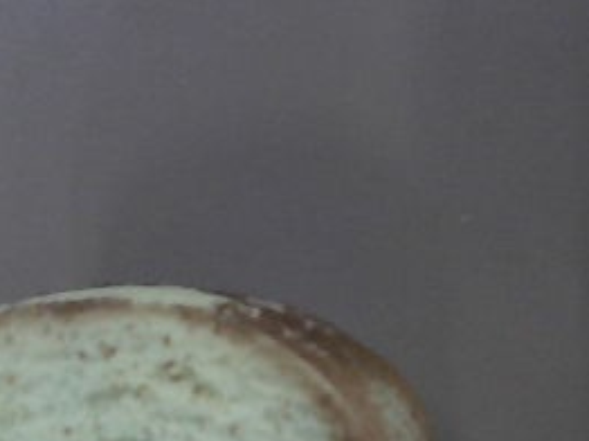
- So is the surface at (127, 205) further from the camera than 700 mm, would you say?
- Nope
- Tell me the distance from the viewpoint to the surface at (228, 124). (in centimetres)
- I'd estimate 29 cm.
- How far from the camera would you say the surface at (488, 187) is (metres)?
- 0.25 m or so.
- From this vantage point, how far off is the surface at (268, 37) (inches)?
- 11 in from the camera.
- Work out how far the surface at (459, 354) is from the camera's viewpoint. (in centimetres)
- About 25 cm from the camera.
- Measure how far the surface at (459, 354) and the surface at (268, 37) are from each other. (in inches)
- Around 4 in, point to point.
